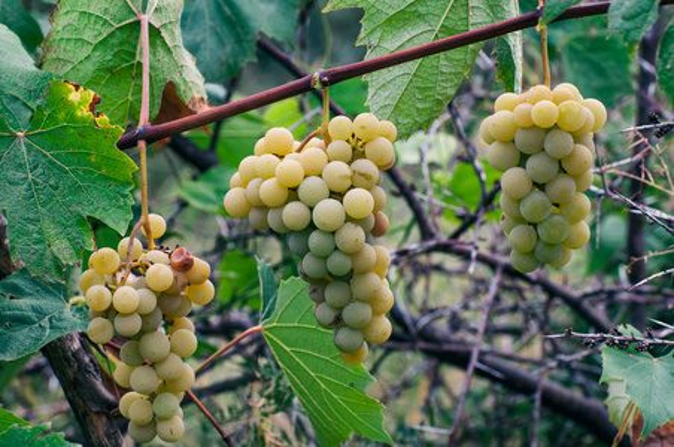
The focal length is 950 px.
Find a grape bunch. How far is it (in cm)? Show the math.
Position in the image: (327, 221)
Edges: (288, 131), (366, 355)
Size in the image = sqrt((366 - 288)^2 + (355 - 131)^2) = 237 px
True size: about 12.5 cm
Distance = focal length * true size / size in the image = 950 * 12.5 / 237 = 50.1 cm
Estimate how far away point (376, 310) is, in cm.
51.5
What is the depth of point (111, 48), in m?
0.64
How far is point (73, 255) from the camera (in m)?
0.54
